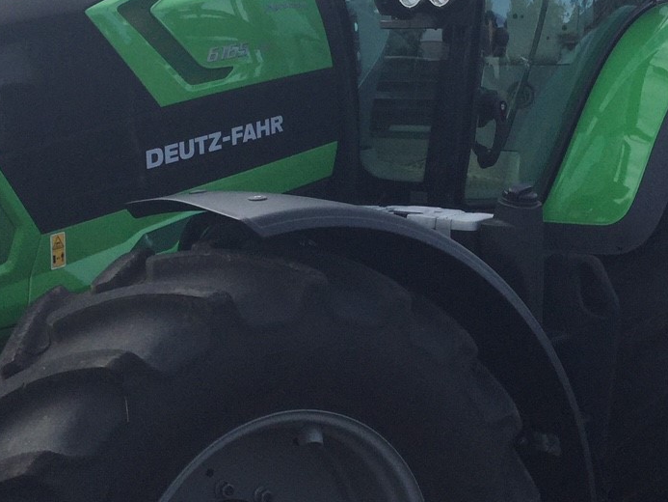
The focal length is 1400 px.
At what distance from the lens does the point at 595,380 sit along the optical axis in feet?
12.4

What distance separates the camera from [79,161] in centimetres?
308

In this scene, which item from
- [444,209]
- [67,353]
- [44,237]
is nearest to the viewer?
[67,353]

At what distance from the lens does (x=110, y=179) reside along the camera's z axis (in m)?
3.14

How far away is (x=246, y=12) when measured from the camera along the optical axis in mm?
3436

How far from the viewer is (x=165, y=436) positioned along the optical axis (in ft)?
8.20

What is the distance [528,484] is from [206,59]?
1237 mm

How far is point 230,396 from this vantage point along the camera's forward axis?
2.58 meters

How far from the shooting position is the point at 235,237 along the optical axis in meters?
2.90

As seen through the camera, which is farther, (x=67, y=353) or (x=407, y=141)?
(x=407, y=141)

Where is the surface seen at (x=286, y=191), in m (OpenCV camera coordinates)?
(-0.12, -0.15, 3.56)

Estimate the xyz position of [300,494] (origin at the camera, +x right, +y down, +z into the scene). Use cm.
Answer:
(-7, 50, 294)

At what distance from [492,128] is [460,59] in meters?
0.26

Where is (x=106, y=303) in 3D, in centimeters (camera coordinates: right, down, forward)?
(-41, 9, 256)

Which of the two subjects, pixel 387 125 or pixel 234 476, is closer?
pixel 234 476

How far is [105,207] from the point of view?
3.14 metres

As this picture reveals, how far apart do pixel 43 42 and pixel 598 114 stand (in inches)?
67.5

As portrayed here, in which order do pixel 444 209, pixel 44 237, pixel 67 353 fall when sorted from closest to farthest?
pixel 67 353, pixel 44 237, pixel 444 209

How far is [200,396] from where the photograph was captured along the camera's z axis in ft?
8.31

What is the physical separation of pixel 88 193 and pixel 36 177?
14cm

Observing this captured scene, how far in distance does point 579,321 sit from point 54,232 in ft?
4.82

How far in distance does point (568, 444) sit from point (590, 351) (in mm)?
468

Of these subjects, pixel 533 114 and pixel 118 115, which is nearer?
pixel 118 115
